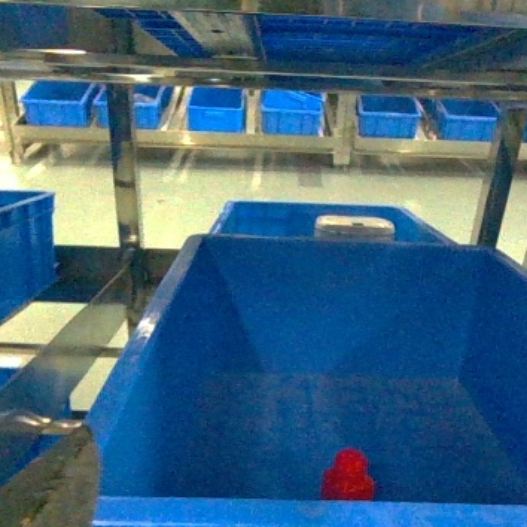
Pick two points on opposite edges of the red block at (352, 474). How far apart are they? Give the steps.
Physical span ≈ 3.7 cm
Opposite edges: (323, 474), (369, 474)
Span in pixels = 369 - 323 = 46 px
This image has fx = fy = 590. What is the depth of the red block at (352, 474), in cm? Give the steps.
Distance from the camera = focal length × physical span / span in pixels = 590 × 3.7 / 46 = 47.5 cm
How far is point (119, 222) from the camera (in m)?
1.082
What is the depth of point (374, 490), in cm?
48.2
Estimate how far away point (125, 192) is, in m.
1.056
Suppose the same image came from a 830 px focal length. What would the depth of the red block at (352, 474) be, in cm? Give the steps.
Distance from the camera = focal length × physical span / span in pixels = 830 × 3.7 / 46 = 66.8 cm
